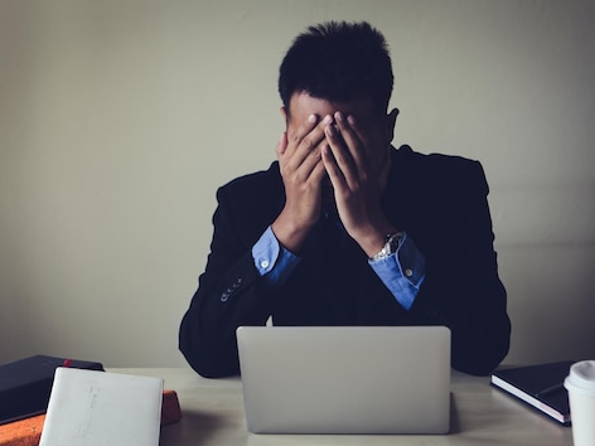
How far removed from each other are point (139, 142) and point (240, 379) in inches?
46.1

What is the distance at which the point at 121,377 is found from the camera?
131 centimetres

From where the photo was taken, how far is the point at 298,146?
5.57 ft

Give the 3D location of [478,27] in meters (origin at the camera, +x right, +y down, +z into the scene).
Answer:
(0.53, -0.57, 2.40)

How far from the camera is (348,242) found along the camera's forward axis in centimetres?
184

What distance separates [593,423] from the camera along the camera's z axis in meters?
1.13

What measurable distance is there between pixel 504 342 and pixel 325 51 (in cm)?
71

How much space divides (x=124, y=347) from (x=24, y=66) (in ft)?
3.07

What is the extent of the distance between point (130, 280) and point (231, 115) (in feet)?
2.03

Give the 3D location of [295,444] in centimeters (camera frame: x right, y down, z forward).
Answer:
(0, 34, 125)

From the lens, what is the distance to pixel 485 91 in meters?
2.43

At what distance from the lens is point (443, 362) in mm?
1209

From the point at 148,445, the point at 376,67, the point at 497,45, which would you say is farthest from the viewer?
the point at 497,45

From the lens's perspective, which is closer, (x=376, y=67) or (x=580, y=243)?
(x=376, y=67)

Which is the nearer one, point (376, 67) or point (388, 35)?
point (376, 67)

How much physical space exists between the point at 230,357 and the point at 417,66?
121cm

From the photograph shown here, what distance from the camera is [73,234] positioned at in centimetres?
261

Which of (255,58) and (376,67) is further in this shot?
(255,58)

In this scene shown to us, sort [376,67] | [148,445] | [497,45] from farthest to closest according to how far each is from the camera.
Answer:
1. [497,45]
2. [376,67]
3. [148,445]

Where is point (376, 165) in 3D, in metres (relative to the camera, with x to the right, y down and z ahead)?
(0.17, -0.12, 1.76)

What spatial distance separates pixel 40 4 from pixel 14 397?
5.13 ft

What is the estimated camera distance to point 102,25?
2488mm

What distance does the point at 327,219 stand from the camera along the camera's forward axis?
6.08ft
